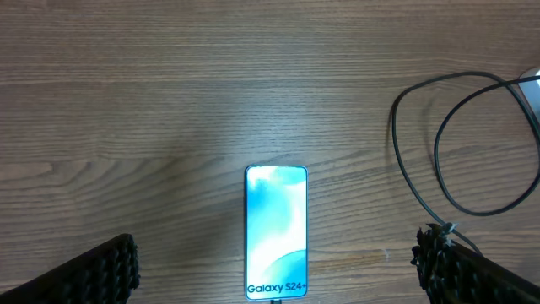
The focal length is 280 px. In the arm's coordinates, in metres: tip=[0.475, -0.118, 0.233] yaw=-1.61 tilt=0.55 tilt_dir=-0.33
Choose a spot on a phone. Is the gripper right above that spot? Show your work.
Phone: pixel (276, 182)
Where the gripper would land: (234, 192)
Error right in the image ≈ 0.049 m
Error up in the image ≈ 0.013 m
Image right, in the arm's axes = (cos(yaw), sin(yaw)) = (cos(-1.61), sin(-1.61)) = (-0.039, -0.999)
Image up, in the arm's axes = (-sin(yaw), cos(yaw)) = (0.999, -0.039)
Move = error right × image right + error up × image up = 0.049 × (-0.039, -0.999) + 0.013 × (0.999, -0.039) = (0.011, -0.049) m
Target = tip + move = (0.475, -0.118) + (0.011, -0.049) = (0.486, -0.167) m
Distance to move = √(0.011² + (-0.049)²) = 0.050 m
Lined up (within 0.02 m)? 0.050 ≥ 0.02, so no
